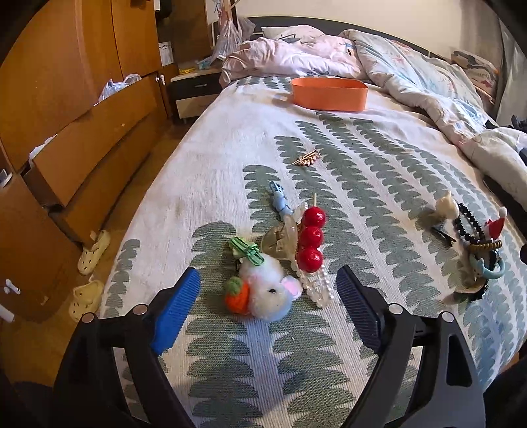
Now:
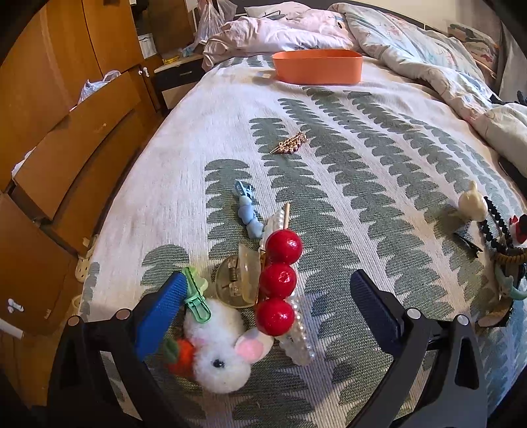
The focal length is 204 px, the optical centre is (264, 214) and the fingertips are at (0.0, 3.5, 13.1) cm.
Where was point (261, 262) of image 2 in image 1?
[297, 229]
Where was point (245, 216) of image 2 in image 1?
[279, 205]
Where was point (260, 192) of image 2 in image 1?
[287, 190]
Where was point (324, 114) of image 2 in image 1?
[333, 136]
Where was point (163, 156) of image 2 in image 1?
[200, 158]
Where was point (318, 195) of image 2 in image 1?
[329, 196]
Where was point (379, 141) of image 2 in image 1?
[376, 160]
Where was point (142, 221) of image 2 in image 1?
[188, 205]
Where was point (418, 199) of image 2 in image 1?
[404, 203]
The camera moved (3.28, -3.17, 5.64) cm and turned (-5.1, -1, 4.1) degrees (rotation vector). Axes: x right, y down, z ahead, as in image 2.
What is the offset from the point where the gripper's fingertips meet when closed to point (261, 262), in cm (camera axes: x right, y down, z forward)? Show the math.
In image 1: (297, 229)
Lens distortion: small
With the camera's turn undone = (297, 229) rotated by (5.1, 1, -4.1) degrees = (301, 208)
Shift in y = 208 - 262 = -54 px
Pixels from centre = 208 - 214 = -6 px
Depth = (focal length * move down - pixels from centre * move ahead) / shift = (204 * (-3.17) - (-6) * 5.64) / (-54) = (-646.68 - (-33.84)) / (-54) = -612.84 / (-54) = 11.3 cm
Right of the camera = (x - centre x) * depth / focal length = (261 - 264) * 11.3 / 204 = -0.2 cm
Down from the camera = (y - centre y) * depth / focal length = (262 - 214) * 11.3 / 204 = 2.7 cm
Offset = (right, down, depth) - fingertips = (-0.2, 2.7, 11.3) - (0.0, 3.5, 13.1) = (-0.2, -0.8, -1.8) cm
Between the fingers? maybe
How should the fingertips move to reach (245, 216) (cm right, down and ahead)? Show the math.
In image 1: (279, 205)
Lens distortion: small
With the camera's turn undone = (279, 205) rotated by (5.1, 1, -4.1) degrees = (281, 185)
Shift in x = 281 - 245 = 36 px
Pixels from centre = 281 - 264 = 17 px
Depth = (focal length * move right - pixels from centre * move ahead) / shift = (204 * 3.28 - 17 * 5.64) / 36 = (669.12 - 95.88) / 36 = 573.24 / 36 = 15.9 cm
Right of the camera = (x - centre x) * depth / focal length = (245 - 264) * 15.9 / 204 = -1.5 cm
Down from the camera = (y - centre y) * depth / focal length = (216 - 214) * 15.9 / 204 = 0.2 cm
Offset = (right, down, depth) - fingertips = (-1.5, 0.2, 15.9) - (0.0, 3.5, 13.1) = (-1.5, -3.3, 2.8) cm
Between the fingers? no
